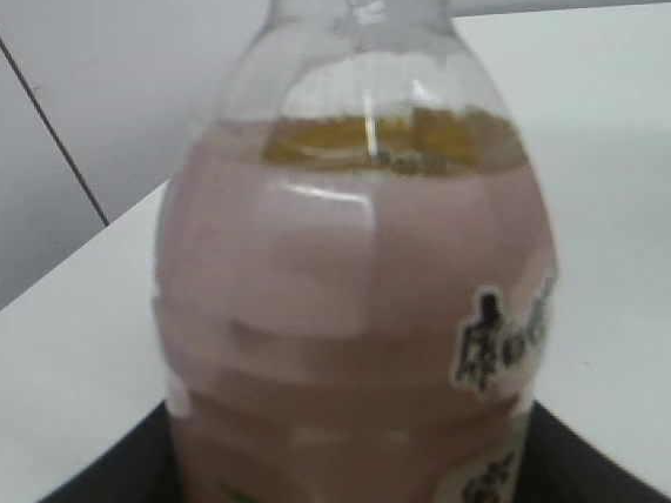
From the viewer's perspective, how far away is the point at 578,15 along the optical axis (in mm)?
563

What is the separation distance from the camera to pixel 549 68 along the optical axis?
19.19 inches

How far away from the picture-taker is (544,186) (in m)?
0.36

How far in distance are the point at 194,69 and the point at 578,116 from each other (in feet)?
1.22

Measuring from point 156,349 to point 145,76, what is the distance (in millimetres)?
327

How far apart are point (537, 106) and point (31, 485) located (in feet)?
1.32

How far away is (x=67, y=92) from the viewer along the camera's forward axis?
0.50 metres

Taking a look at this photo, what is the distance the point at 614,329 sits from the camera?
26.5 cm

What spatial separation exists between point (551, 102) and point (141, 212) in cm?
32.9

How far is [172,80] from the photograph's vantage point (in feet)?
1.87

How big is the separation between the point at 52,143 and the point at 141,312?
23.0 cm

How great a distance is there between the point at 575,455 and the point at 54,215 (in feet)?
1.69

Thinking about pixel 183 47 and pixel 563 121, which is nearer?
pixel 563 121

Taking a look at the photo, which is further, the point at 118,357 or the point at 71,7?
the point at 71,7

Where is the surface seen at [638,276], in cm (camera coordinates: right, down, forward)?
(14.8, 1.2, 28.6)

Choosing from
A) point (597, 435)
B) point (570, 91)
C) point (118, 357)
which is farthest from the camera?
point (570, 91)

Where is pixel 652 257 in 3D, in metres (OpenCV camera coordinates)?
(0.160, 0.003, 0.294)

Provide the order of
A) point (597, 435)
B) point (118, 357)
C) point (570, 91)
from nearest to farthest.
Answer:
point (597, 435), point (118, 357), point (570, 91)

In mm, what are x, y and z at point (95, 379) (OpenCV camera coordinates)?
(-129, 68, 313)

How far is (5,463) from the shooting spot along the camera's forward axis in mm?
281

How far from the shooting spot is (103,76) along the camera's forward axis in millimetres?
517

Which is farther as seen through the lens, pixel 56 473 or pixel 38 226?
pixel 38 226

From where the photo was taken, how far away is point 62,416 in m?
0.30
